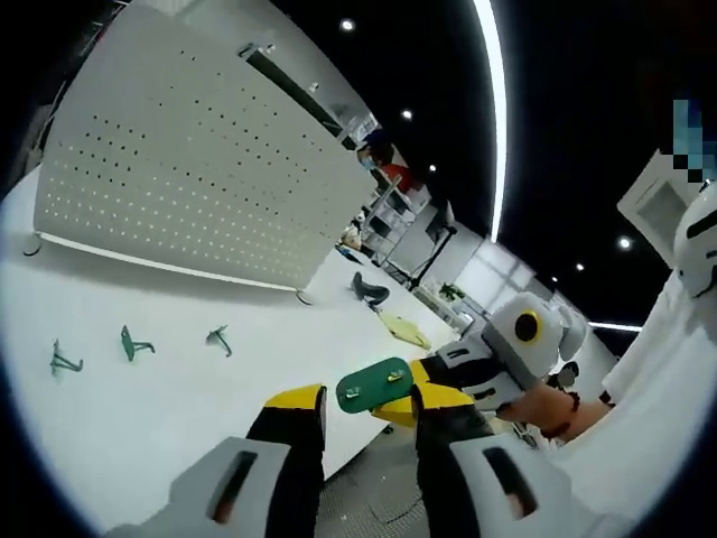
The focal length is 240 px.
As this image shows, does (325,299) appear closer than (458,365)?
No

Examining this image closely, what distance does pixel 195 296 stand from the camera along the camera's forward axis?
13.29 inches

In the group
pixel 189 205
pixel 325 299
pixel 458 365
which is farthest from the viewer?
pixel 325 299

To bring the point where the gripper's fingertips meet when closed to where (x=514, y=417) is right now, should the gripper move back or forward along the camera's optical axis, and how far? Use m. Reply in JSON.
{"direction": "forward", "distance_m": 0.080}

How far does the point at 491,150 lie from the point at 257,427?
3.775 metres

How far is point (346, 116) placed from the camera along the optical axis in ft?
8.524

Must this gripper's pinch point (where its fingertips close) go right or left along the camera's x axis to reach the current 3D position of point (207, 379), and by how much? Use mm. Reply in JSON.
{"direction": "left", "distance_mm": 197}

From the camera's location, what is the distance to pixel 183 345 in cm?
24.1

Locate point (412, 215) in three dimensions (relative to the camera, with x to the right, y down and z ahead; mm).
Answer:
(1066, -1301, 5017)

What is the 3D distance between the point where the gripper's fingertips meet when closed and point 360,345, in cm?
49.6

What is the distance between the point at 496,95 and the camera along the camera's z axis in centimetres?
127.6

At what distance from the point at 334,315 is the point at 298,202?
0.341 metres

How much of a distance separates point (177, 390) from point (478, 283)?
5.988 metres

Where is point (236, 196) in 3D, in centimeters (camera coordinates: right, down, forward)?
(-22.6, -13.9, 36.0)

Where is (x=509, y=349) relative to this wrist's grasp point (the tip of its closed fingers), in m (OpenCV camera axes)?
(0.127, 0.013, 0.045)

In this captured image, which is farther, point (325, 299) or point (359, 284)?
point (359, 284)

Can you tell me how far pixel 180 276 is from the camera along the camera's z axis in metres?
0.345

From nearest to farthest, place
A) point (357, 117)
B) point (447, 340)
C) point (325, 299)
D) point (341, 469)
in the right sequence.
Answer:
point (341, 469) < point (325, 299) < point (447, 340) < point (357, 117)

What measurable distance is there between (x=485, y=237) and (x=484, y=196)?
164.3 cm

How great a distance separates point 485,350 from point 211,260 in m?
0.472

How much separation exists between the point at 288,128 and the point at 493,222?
15.151ft

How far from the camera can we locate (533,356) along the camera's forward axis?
0.475 ft

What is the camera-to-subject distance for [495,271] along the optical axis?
5.206m

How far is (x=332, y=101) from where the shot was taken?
8.614 feet

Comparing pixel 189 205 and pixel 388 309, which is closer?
pixel 189 205

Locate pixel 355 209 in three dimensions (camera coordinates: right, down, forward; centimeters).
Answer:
(-2.2, -17.2, 60.3)

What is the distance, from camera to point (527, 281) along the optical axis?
4827mm
